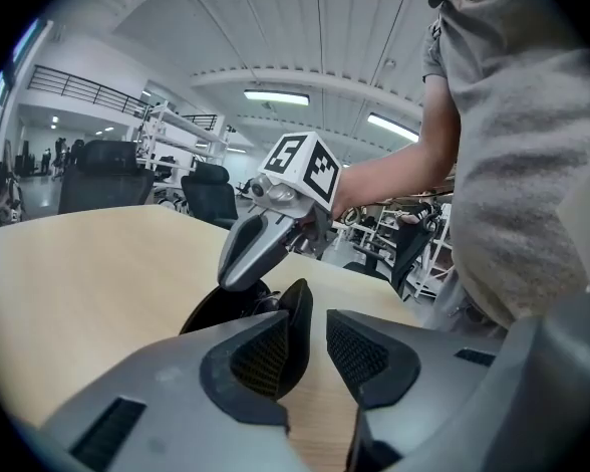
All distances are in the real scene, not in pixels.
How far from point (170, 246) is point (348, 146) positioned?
4320 millimetres

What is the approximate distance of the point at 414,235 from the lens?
3.119 feet

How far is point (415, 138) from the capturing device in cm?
169.4

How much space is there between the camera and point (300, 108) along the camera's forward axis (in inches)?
102.24

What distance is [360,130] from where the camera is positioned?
269.9 centimetres

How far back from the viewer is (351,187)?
218 mm

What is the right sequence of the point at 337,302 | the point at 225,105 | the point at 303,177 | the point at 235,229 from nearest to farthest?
the point at 303,177 < the point at 235,229 < the point at 337,302 < the point at 225,105

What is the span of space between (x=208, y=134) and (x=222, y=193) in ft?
9.255

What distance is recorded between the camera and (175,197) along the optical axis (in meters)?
2.337

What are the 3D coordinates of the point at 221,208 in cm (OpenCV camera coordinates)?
(-57.1, -21.3, 111.2)

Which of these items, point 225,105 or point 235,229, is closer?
point 235,229

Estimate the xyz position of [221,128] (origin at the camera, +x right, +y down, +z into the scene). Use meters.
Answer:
(-1.911, -2.741, 3.225)

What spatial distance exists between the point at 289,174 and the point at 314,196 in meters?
0.034

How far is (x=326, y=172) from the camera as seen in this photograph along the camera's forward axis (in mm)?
157

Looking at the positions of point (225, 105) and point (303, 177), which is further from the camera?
point (225, 105)

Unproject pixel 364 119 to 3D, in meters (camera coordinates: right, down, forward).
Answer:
(1.274, -2.216, 2.268)

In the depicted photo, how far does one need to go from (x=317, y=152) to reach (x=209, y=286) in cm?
26.8

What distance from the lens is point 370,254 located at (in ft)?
3.072

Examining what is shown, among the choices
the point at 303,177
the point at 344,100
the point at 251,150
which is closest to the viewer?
the point at 303,177

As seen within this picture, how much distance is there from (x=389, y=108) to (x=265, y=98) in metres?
2.003

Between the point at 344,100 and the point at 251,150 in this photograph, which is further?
the point at 251,150

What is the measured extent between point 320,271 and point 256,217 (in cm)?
27.5

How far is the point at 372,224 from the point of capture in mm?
3975
